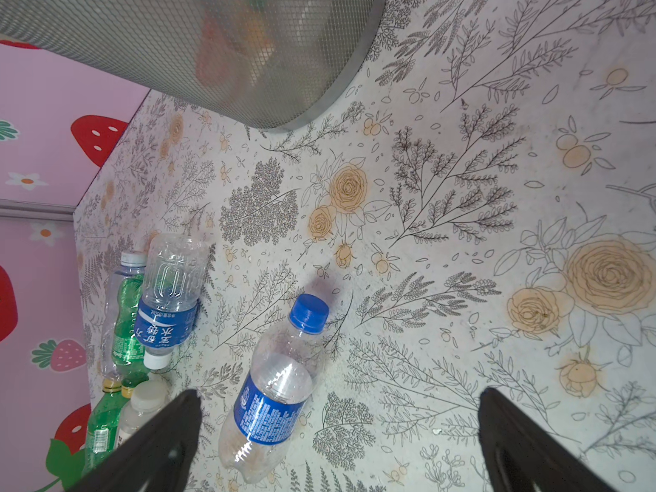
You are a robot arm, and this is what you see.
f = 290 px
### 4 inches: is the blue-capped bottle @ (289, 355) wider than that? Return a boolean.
False

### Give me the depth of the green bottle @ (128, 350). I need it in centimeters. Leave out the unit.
38.0

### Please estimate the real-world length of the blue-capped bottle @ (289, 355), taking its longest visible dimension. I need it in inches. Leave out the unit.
5.9

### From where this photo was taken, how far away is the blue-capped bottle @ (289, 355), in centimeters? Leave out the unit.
22.8

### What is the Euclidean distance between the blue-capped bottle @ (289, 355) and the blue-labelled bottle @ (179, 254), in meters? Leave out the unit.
0.190

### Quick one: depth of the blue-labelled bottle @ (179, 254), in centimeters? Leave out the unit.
32.8

